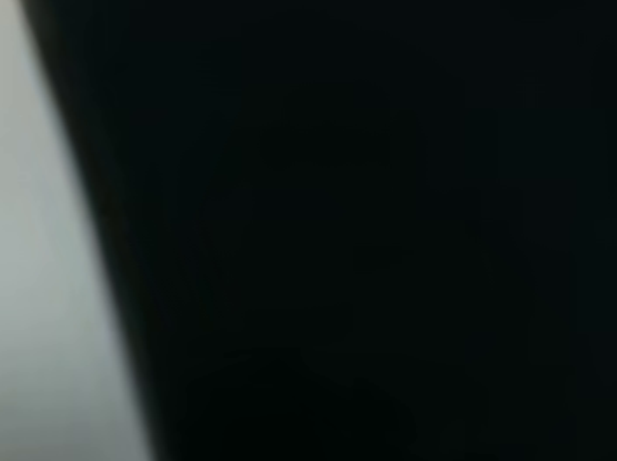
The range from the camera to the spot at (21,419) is 16.1cm.
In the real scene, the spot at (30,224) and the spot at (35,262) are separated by 0.6cm, point to point.
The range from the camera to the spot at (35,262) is 17.0cm.
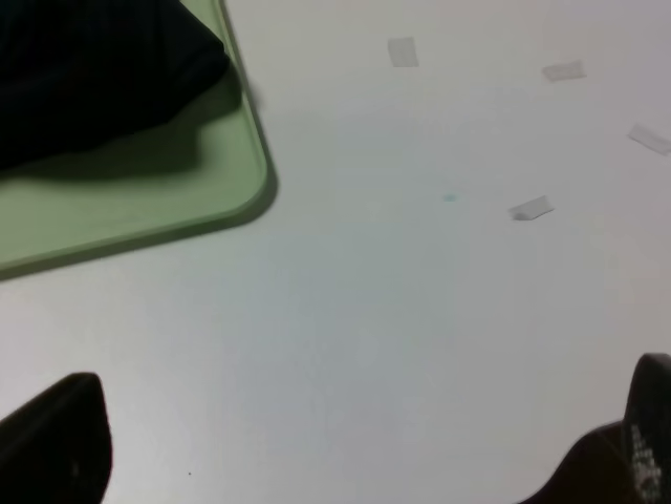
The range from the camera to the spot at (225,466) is 33.8cm.
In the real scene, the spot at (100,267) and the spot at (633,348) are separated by 32.1cm, point to point.
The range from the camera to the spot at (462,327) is 37.9cm.
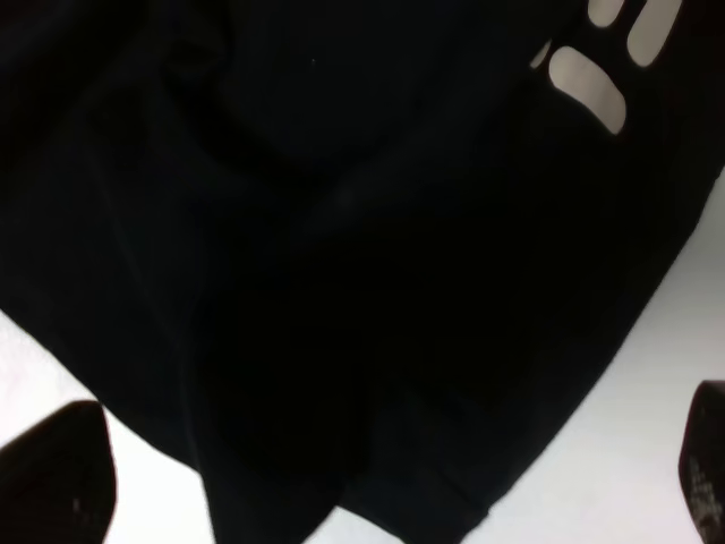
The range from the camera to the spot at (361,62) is 19.4cm.
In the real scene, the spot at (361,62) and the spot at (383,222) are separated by 4.6cm, point to point.
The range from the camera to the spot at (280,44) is 19.6cm.
